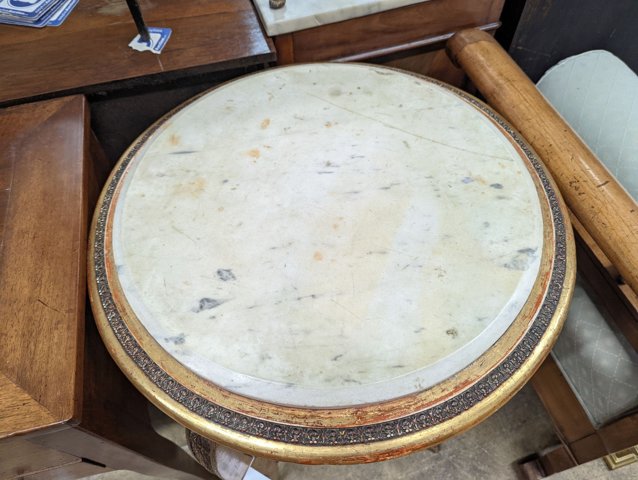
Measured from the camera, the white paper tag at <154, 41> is 41.7 inches away.
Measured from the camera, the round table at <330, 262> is 29.1 inches away.
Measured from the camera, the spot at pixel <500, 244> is 29.3 inches away.
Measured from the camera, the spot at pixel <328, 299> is 27.8 inches away.
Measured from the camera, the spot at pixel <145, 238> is 30.5 inches away.
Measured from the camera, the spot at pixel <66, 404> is 25.8 inches away.
